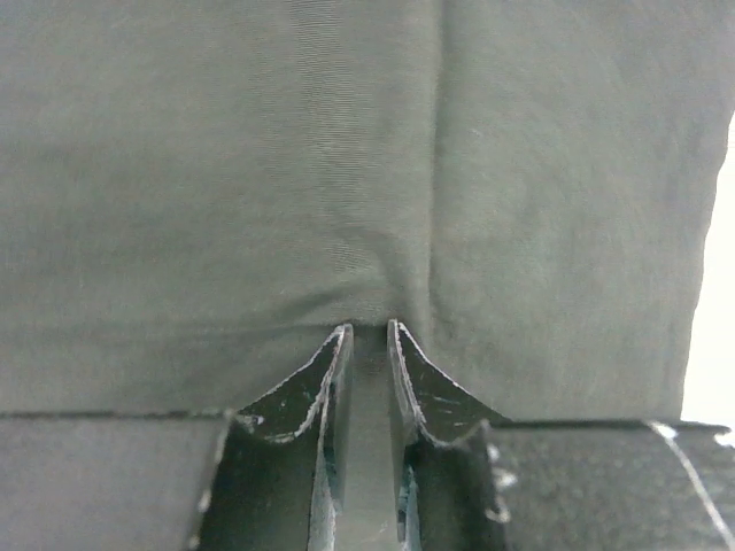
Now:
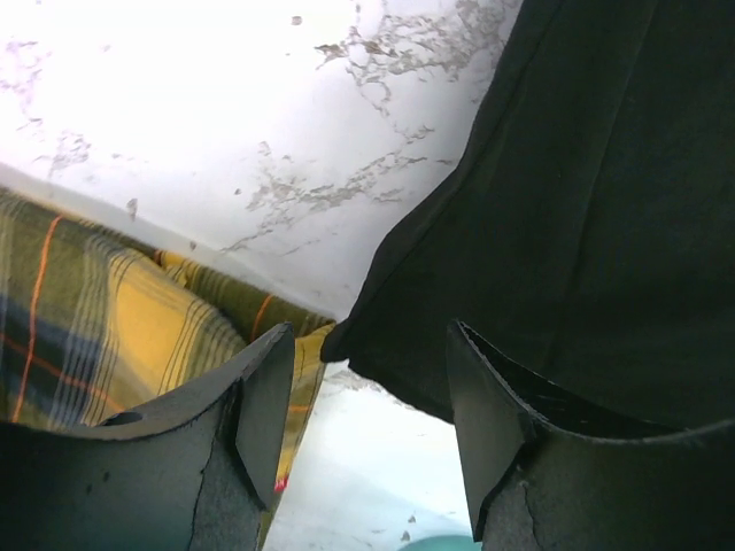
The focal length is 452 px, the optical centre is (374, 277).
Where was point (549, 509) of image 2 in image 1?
on the gripper
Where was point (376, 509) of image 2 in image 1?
out of view
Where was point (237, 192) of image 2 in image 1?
out of view
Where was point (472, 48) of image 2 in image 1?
out of view
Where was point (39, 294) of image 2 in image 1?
out of view
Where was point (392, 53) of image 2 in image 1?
out of view
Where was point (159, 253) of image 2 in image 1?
out of view
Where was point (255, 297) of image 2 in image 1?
out of view
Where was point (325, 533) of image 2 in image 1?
out of view
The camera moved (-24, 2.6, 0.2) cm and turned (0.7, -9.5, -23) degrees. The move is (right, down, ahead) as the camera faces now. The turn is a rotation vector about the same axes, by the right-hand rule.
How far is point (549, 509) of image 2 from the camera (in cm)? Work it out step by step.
Match in image 1: it moves with the camera, so can't triangulate
Depth: about 6.3 cm
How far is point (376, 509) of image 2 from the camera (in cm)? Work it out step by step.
Match in image 1: out of view, so can't triangulate
Depth: about 25.1 cm
